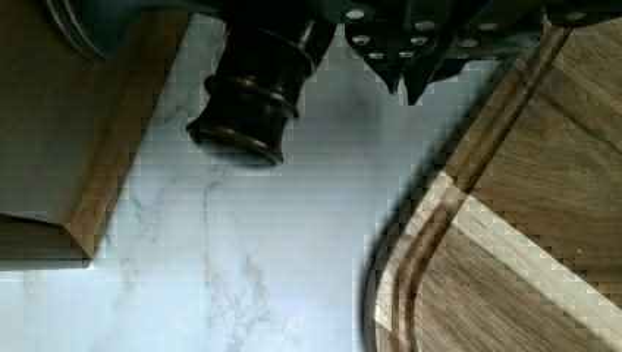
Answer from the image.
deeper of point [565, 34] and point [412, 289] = point [565, 34]
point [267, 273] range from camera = 7 in
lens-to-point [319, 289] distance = 7 in
